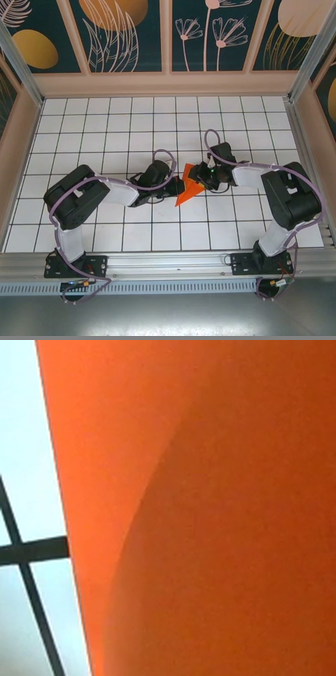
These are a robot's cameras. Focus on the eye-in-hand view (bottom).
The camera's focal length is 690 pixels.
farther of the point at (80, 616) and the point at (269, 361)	The point at (80, 616).
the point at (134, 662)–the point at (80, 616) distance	3.3 centimetres.
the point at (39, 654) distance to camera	13.8 centimetres.
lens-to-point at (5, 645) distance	14.6 centimetres.
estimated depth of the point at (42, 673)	13.9 centimetres.
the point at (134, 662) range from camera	9.3 centimetres.
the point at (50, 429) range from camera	11.2 centimetres.
